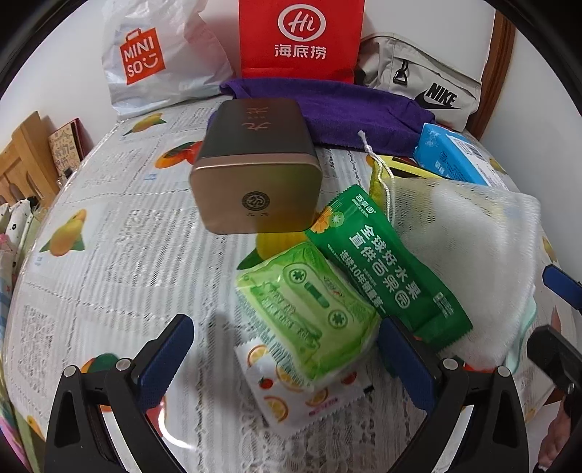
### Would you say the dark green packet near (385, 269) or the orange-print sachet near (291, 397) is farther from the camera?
The dark green packet is deeper.

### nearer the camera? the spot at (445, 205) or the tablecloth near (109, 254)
The spot at (445, 205) is nearer the lens.

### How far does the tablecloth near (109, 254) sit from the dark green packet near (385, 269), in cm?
21.2cm

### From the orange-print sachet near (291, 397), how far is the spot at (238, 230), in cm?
About 11.8cm apart.

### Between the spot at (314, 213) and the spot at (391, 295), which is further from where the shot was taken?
I'd go with the spot at (314, 213).

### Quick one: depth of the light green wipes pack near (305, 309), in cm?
Close to 10.2cm.

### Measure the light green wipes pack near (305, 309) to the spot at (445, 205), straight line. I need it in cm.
Roughly 9.5cm.

